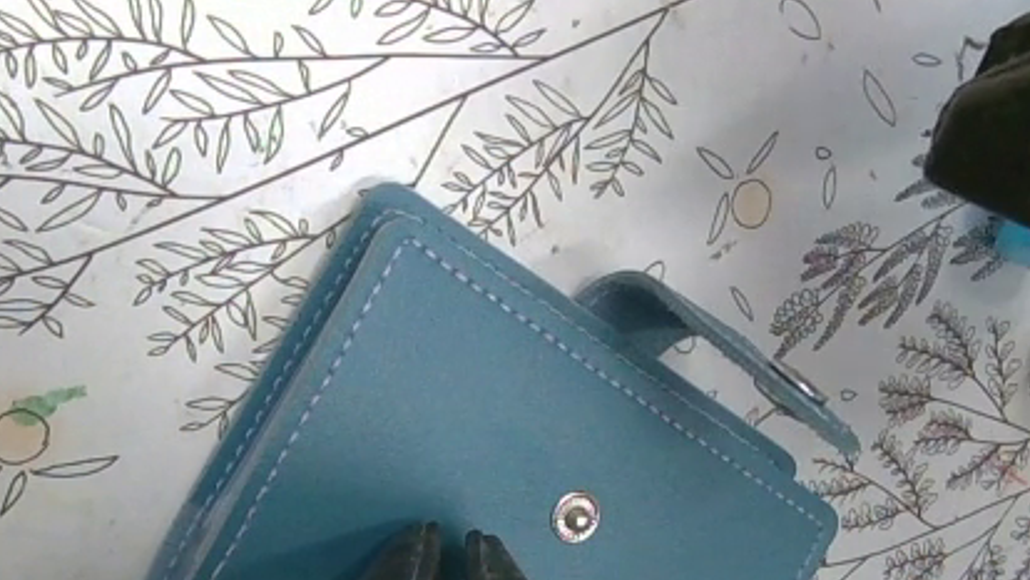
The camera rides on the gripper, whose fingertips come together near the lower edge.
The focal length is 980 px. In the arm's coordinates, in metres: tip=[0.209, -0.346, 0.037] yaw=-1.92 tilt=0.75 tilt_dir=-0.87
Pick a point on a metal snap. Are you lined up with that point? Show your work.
Metal snap: pixel (575, 514)
Going straight down, the gripper lands at: (444, 548)
Gap right in the picture ≈ 0.023 m
Gap up in the picture ≈ 0.003 m
Picture right, in the arm's axes = (cos(yaw), sin(yaw)) = (cos(-1.92), sin(-1.92)) = (-0.342, -0.940)
Picture up, in the arm's axes = (-sin(yaw), cos(yaw)) = (0.940, -0.342)
Move = gap right × picture right + gap up × picture up = 0.023 × (-0.342, -0.940) + 0.003 × (0.940, -0.342) = (-0.005, -0.023) m
Goal = tip + move = (0.209, -0.346) + (-0.005, -0.023) = (0.204, -0.369) m
Length of the move = √((-0.005)² + (-0.023)²) = 0.024 m
Lined up (within 0.02 m)? 0.024 ≥ 0.02, so no
